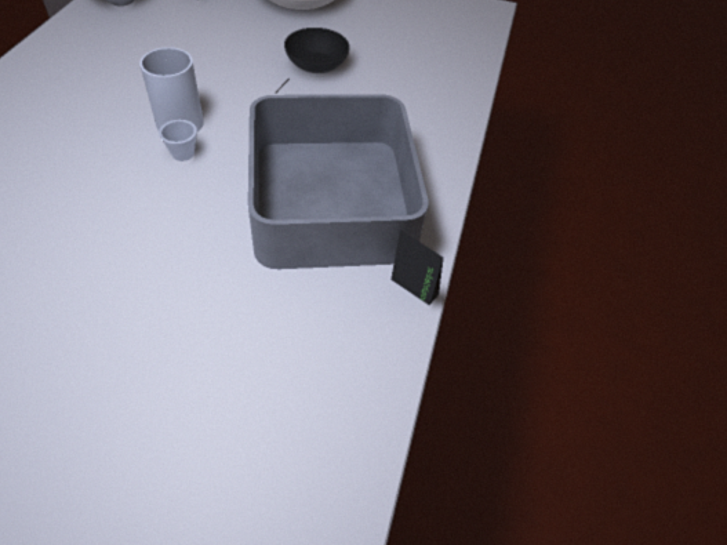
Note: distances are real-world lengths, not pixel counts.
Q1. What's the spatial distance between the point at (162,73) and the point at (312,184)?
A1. 11.2 inches

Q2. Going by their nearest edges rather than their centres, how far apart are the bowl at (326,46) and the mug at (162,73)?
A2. 7.2 inches

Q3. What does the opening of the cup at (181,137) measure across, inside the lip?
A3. 1.8 inches

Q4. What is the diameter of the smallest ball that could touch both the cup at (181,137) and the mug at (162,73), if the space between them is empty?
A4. 0.4 inches

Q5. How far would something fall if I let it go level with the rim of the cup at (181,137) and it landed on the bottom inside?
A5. 1.5 inches

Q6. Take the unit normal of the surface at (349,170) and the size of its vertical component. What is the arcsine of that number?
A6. 90 deg

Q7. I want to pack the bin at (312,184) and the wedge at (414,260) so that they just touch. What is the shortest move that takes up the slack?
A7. 0.3 inches

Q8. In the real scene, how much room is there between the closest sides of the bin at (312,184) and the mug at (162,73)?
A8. 4.0 inches

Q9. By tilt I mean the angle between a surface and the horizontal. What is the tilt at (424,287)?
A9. 90 deg

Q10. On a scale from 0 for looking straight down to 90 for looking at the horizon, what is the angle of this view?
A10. 37 deg

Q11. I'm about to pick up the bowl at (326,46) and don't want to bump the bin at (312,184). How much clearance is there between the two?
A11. 6.0 inches

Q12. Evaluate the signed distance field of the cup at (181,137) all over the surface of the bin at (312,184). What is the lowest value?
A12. 3.1 inches

